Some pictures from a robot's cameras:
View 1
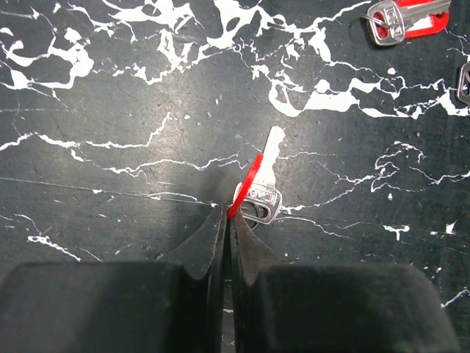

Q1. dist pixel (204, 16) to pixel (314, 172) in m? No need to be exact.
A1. 0.10

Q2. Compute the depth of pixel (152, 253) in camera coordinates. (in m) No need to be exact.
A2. 0.15

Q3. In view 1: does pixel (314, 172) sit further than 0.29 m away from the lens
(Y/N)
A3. N.

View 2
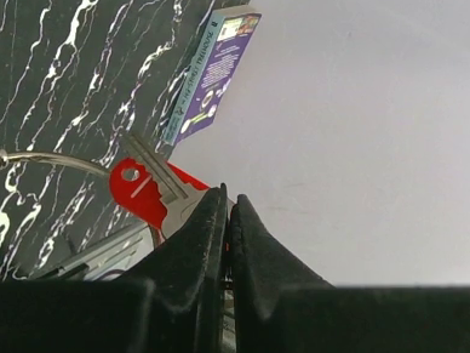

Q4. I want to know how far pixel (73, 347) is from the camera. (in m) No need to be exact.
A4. 0.03

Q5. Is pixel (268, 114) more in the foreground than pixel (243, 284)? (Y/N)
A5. N.

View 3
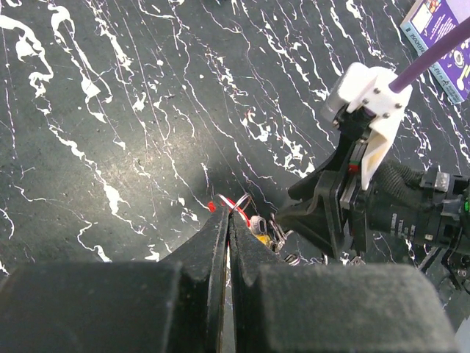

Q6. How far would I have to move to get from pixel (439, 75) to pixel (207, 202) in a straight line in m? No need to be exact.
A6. 0.54

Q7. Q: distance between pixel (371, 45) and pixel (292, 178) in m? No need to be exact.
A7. 0.30

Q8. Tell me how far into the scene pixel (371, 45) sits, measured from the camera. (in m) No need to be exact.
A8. 0.48

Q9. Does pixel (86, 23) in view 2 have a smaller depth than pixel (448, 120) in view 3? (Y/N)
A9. Y.

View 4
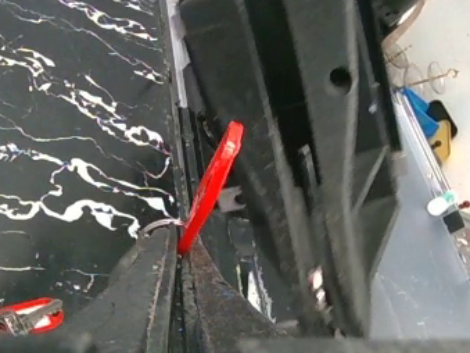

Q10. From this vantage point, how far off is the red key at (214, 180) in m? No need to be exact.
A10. 0.11

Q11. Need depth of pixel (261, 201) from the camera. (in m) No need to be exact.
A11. 0.18

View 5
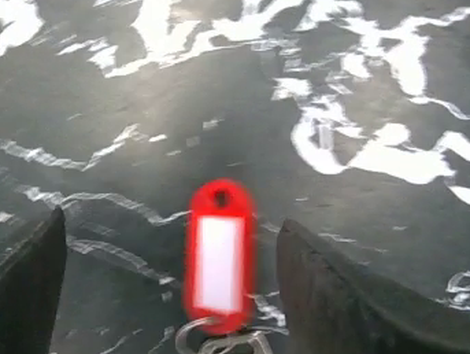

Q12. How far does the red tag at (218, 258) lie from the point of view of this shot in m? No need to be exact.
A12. 0.17

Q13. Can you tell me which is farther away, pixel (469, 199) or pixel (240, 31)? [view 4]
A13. pixel (469, 199)

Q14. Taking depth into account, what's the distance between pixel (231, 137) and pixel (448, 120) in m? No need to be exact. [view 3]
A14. 0.48

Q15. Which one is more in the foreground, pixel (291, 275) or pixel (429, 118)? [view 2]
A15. pixel (291, 275)

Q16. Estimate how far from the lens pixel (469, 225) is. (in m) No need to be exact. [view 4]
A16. 0.88

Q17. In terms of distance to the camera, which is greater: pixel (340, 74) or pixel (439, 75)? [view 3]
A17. pixel (439, 75)

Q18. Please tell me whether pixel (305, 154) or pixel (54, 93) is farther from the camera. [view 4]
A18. pixel (54, 93)

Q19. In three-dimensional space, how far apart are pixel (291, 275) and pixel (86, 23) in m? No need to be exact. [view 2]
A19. 0.33

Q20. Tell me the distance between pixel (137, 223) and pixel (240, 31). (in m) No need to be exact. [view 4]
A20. 0.30

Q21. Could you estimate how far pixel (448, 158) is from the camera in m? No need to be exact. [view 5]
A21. 0.18

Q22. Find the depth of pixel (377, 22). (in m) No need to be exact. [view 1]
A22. 0.16

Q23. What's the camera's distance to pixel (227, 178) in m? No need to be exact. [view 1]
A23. 0.15

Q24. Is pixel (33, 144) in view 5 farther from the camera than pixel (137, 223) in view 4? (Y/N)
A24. N.

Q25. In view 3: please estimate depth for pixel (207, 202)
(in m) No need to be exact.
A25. 0.32

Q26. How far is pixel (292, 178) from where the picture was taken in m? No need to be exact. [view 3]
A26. 0.37

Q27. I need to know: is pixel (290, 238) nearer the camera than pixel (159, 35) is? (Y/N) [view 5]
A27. Y.

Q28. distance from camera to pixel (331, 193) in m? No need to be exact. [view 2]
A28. 0.76

